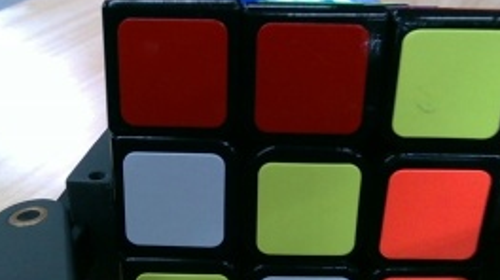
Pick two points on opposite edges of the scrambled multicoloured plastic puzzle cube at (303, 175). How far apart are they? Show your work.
True size ≈ 6.4 cm
Edge pixels: (116, 175), (499, 175)
Size in the image = 499 - 116 = 383 px
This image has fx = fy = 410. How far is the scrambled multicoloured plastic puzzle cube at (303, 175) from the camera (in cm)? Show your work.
Distance from the camera = focal length * true size / size in the image = 410 * 6.4 / 383 = 6.9 cm
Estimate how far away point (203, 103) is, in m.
0.07
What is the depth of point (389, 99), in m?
0.06
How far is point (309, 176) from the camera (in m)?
0.07
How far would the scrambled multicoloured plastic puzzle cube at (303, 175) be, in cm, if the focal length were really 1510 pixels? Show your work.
Distance from the camera = focal length * true size / size in the image = 1510 * 6.4 / 383 = 25.2 cm
